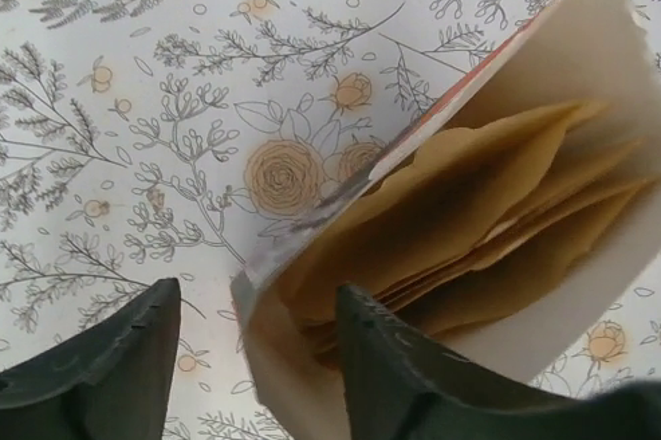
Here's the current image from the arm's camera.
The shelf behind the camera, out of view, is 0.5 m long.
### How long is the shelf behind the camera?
0.5 m

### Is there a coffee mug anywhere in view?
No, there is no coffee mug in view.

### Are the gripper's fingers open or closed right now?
The gripper is open, with a clear gap between its two fingers.

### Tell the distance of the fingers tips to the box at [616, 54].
Roughly 11.6cm.

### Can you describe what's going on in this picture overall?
Two dark gripper fingers reach in from the bottom edge toward an open, pale cardboard-like container holding several brown, papery layers. It rests on a white surface printed with line-drawn branches, leaves and peach-colored flowers.

